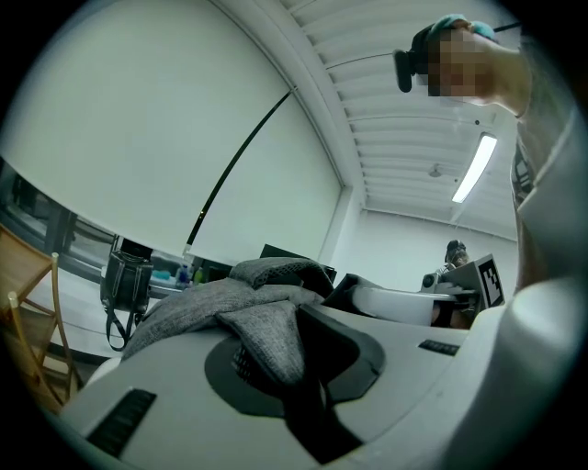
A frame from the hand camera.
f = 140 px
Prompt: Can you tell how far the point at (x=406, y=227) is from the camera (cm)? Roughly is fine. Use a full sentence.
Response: The point at (x=406, y=227) lies at roughly 243 cm from the camera.

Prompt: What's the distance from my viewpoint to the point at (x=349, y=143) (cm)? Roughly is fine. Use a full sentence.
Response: The point at (x=349, y=143) appears at a camera distance of 167 cm.

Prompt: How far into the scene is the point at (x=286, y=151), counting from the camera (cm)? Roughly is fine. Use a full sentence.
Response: The point at (x=286, y=151) is at a depth of 119 cm.

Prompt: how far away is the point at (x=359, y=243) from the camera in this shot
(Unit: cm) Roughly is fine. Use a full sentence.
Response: The point at (x=359, y=243) appears at a camera distance of 280 cm.

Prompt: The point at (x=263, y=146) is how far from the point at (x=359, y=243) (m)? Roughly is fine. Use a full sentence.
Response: The Euclidean distance from the point at (x=359, y=243) to the point at (x=263, y=146) measures 2.61 m.

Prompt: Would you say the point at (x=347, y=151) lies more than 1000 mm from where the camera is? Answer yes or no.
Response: Yes.

